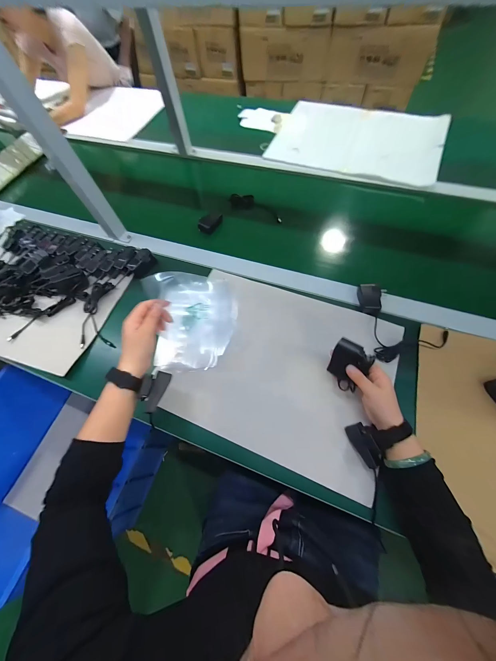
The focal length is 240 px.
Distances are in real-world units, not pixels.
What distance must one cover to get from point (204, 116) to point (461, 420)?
1407 millimetres

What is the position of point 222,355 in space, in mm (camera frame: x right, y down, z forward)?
(-56, 54, 522)

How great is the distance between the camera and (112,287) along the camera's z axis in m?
0.615

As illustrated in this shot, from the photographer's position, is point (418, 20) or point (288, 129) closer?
point (288, 129)

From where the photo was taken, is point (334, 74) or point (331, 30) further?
point (334, 74)

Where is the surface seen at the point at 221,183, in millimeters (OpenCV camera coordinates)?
(-130, -728, 1172)

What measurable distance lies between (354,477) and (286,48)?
99.86 inches

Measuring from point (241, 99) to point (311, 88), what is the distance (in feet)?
4.105

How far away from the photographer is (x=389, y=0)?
130.8 centimetres

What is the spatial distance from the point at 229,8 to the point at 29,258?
2.198 meters

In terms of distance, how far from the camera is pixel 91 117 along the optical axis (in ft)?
3.438

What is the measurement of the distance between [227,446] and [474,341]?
1.797 ft

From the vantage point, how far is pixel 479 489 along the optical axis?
430 millimetres

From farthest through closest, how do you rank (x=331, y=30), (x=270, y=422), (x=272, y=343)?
(x=331, y=30) > (x=272, y=343) > (x=270, y=422)

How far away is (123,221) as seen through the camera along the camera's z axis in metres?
0.748

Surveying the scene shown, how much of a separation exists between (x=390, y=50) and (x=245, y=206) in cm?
175.5

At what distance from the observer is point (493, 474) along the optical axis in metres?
0.403

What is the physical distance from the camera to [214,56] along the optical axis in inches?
70.36

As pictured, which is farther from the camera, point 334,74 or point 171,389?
point 334,74

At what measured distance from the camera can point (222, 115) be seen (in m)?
1.041

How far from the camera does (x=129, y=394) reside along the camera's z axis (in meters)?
0.387

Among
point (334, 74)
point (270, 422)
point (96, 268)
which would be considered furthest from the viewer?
point (334, 74)

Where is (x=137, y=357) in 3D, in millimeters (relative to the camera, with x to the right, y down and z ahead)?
(-186, 45, 397)
